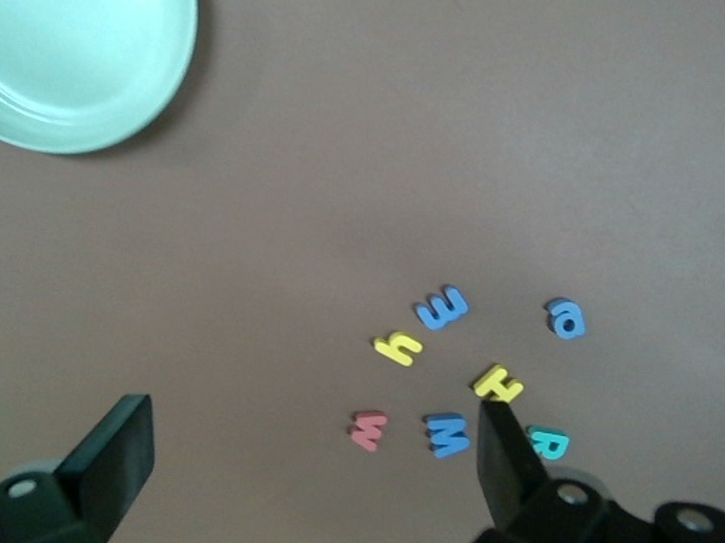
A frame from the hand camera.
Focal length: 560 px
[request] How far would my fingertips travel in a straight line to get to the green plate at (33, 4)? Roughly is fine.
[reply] 36 cm
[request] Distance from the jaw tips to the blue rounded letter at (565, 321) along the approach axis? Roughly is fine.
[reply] 29 cm
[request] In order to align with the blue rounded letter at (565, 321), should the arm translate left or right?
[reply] Right
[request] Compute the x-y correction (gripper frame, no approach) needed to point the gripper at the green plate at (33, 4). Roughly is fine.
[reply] Left by 21 cm / up by 19 cm
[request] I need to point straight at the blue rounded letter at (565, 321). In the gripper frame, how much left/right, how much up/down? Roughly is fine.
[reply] Right by 19 cm / down by 5 cm
